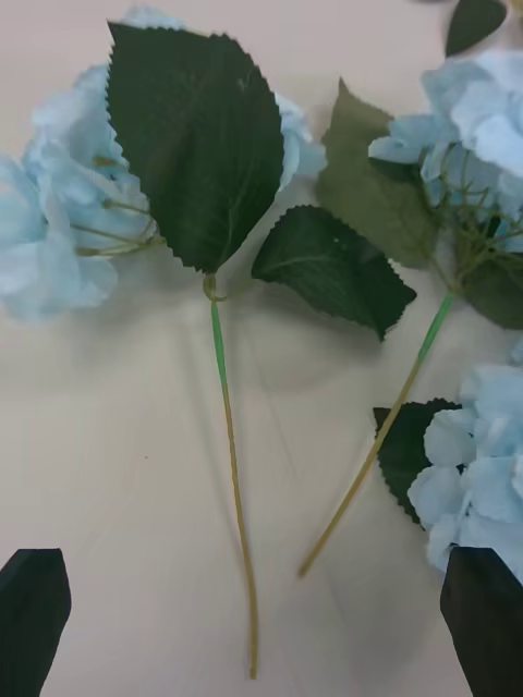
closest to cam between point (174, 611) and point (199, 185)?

point (199, 185)

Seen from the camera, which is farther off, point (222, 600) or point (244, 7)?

point (244, 7)

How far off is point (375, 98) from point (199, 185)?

177 mm

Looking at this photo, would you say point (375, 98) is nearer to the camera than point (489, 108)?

no

